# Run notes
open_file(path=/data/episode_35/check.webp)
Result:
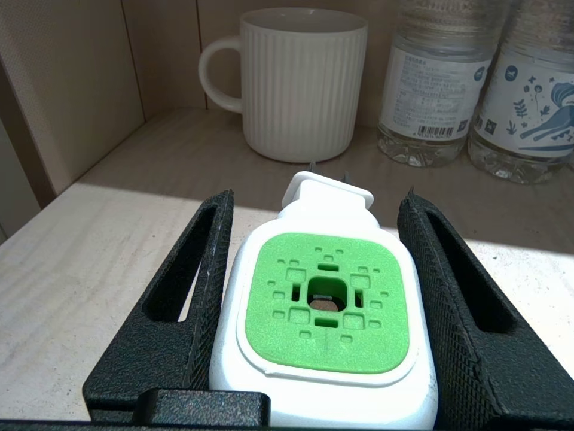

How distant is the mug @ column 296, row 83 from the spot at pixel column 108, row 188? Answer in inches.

6.0

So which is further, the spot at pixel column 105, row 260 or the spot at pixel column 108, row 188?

spot at pixel column 108, row 188

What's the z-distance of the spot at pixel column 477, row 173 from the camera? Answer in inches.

12.4

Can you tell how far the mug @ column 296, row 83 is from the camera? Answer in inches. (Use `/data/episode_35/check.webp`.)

11.0

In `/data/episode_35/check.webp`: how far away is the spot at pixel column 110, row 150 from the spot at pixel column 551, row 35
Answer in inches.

12.9

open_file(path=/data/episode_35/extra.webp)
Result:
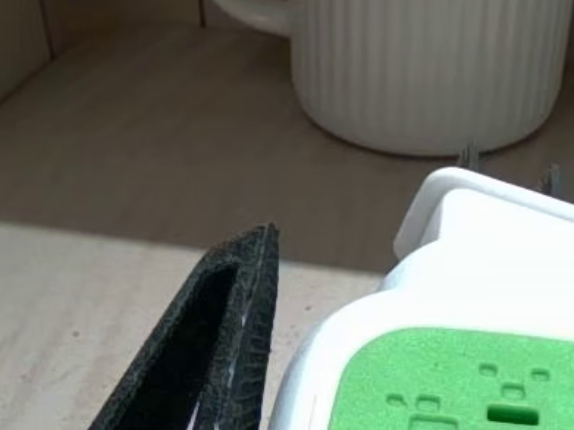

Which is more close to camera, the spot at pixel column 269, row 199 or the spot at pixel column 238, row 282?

spot at pixel column 238, row 282

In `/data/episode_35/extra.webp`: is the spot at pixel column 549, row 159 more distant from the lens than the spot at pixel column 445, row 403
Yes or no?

Yes.

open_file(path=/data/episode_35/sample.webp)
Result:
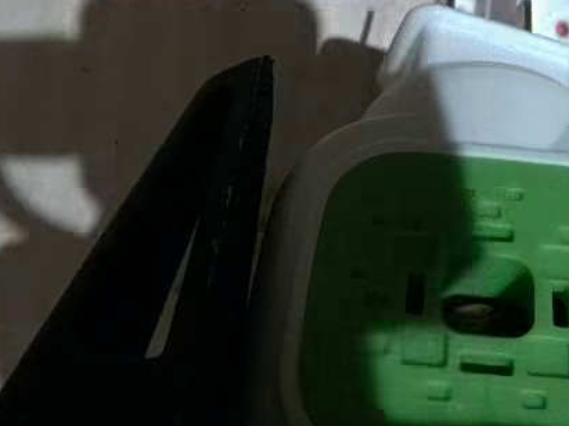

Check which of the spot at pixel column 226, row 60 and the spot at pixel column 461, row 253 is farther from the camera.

spot at pixel column 226, row 60

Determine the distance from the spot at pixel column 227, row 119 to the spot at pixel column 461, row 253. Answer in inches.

1.5

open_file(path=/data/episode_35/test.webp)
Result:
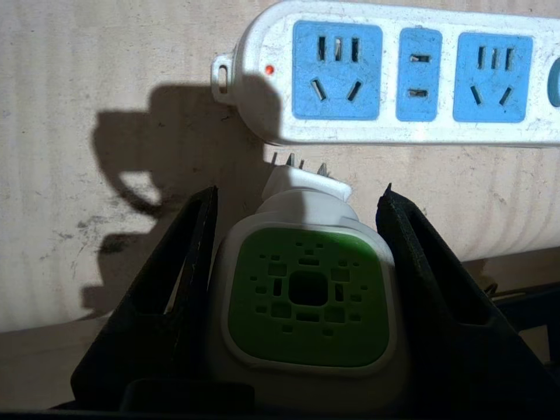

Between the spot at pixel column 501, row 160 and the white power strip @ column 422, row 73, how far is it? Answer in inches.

3.4

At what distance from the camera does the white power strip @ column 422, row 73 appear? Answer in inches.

6.6

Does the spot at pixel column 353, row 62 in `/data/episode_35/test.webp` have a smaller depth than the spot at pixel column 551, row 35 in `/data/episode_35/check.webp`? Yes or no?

Yes.

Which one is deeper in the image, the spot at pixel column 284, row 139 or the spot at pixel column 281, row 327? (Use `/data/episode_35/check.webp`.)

spot at pixel column 284, row 139

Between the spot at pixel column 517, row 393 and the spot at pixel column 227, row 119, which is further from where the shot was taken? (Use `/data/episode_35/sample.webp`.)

spot at pixel column 227, row 119

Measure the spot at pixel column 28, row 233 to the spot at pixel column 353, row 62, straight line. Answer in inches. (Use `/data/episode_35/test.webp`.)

6.6

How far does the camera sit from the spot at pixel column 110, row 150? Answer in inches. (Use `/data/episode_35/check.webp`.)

12.6

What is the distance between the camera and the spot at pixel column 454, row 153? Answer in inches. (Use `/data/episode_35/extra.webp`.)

12.4

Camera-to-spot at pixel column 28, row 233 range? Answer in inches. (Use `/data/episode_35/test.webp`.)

6.9

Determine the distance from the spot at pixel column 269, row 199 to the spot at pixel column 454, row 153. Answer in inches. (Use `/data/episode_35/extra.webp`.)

2.6

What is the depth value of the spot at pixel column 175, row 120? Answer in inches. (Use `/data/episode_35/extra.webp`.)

13.4

